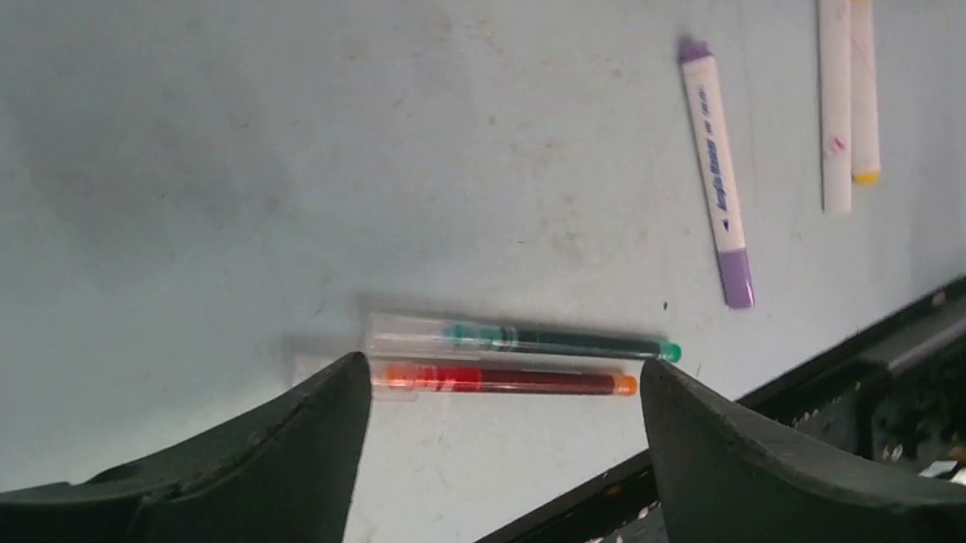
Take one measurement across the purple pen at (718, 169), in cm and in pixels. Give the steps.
Physical size ≈ 12.3 cm
Edges: (694, 42), (744, 307)
Apparent size = √((744 − 694)² + (307 − 42)²) = 270 px
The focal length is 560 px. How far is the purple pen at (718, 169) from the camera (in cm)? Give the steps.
Distance from the camera = focal length × physical size ÷ apparent size = 560 × 12.3 ÷ 270 = 25.5 cm
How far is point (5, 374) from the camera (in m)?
0.151
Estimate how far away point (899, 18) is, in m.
0.306
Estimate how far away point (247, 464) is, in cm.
8.3
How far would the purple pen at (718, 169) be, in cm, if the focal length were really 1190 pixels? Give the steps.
Distance from the camera = focal length × physical size ÷ apparent size = 1190 × 12.3 ÷ 270 = 54.2 cm
